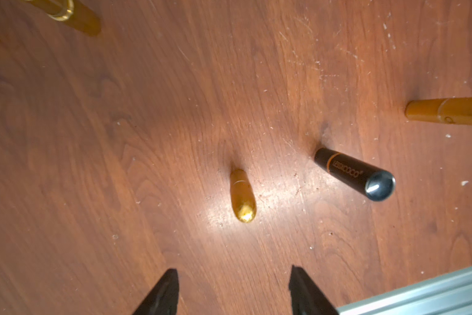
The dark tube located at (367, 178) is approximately 0.02 meters in width.
